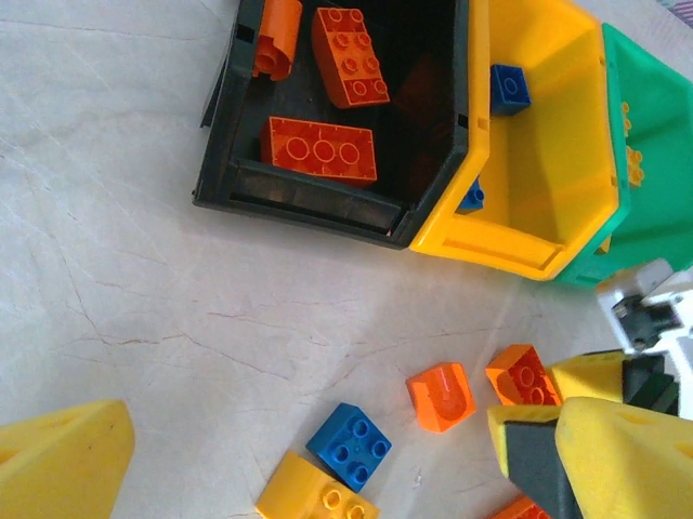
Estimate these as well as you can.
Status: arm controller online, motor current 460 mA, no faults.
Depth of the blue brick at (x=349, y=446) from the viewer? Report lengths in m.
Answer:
The depth is 0.221 meters.
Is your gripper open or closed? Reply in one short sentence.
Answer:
My gripper is open.
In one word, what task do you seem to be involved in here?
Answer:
Sorting
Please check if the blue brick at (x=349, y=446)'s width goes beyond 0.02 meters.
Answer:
Yes
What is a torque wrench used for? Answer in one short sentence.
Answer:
A torque wrench is used to tighten bolts or nuts to a specific torque.
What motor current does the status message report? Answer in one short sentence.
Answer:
The reported motor current is 460 mA.
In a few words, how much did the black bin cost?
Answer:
Can't tell from the photo.
